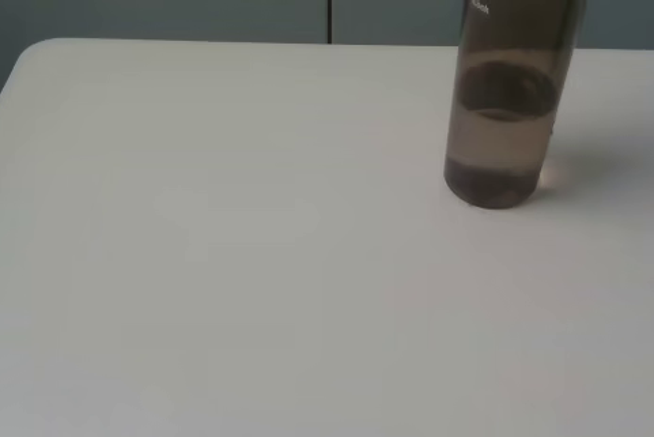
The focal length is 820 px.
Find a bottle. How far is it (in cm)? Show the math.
Location: (502, 123)
Opposite edges: (454, 93), (556, 107)
Size in pixels = sqrt((556 - 454)**2 + (107 - 93)**2) = 103 px
Physical size ~ 5.4 cm
Depth = focal length * physical size / size in pixels = 820 * 5.4 / 103 = 43.0 cm
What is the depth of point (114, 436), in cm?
36.5
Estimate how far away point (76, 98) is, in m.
0.56
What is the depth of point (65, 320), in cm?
41.6
